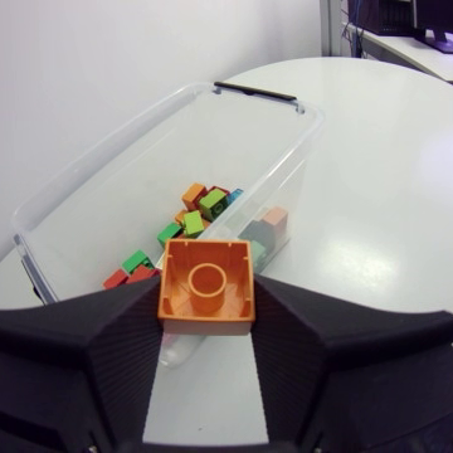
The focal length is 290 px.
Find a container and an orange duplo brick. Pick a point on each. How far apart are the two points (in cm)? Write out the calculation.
Container: at (222, 136), depth ≈ 36.6 cm
Orange duplo brick: at (208, 278), depth ≈ 10.9 cm
Offset in the image plane ≈ 12.0 cm
Depth offset = 36.6 - 10.9 = 25.7 cm
Straight-line distance = √(offset in the image plane² + depth offset²) = √(12.0² + 25.7²) = 28.4 cm
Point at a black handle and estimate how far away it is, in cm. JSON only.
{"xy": [252, 92], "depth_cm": 28.9}
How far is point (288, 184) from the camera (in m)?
0.26
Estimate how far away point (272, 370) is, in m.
0.07
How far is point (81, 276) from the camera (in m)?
0.30
